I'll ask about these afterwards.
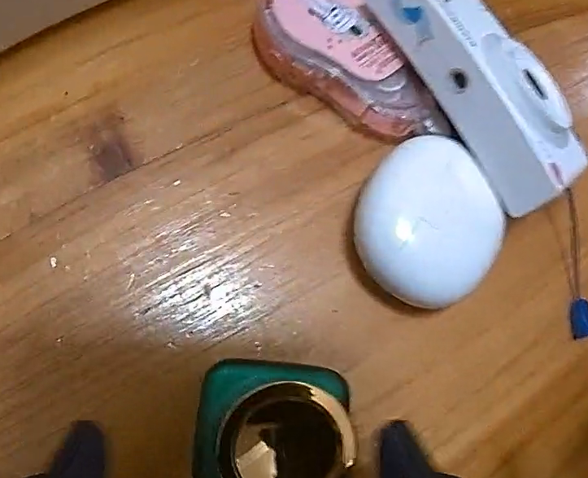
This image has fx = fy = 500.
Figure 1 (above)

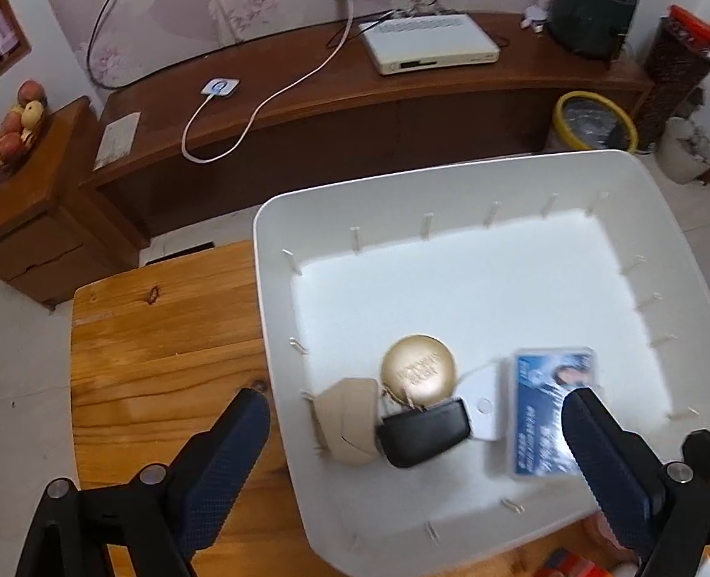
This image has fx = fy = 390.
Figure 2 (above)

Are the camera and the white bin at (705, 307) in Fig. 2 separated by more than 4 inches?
yep

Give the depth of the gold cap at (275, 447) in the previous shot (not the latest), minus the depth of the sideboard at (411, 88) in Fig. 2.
-26.8 inches

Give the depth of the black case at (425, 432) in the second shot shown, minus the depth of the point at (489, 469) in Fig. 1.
2.9 inches

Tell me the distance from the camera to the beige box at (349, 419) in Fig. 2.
about 9.2 inches

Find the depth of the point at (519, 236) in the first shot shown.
about 6.4 inches

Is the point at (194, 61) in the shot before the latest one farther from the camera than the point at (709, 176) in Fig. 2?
nope

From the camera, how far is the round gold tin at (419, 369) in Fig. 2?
about 9.9 inches

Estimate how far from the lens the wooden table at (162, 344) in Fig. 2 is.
about 11.3 inches

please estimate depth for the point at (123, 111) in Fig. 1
about 5.7 inches

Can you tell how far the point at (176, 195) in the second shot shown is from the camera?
about 36.8 inches

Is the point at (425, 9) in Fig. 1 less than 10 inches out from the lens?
yep

